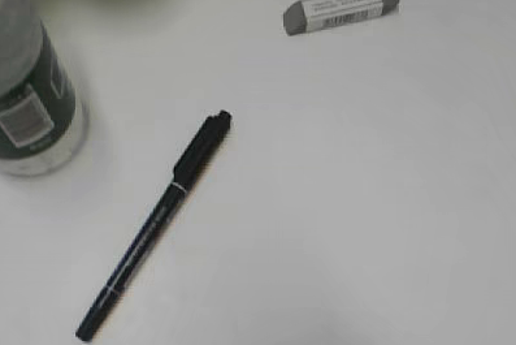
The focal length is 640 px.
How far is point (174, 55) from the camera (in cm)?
36.3
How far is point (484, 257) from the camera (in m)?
0.33
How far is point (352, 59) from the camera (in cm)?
36.1
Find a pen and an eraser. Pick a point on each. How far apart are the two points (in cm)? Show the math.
Pen: at (209, 137), depth ≈ 33.9 cm
Eraser: at (363, 3), depth ≈ 35.8 cm
Offset across the image ≈ 11.5 cm
Depth offset = 35.8 − 33.9 = 1.9 cm
Total distance = √(offset across the image² + depth offset²) = √(11.5² + 1.9²) = 11.7 cm
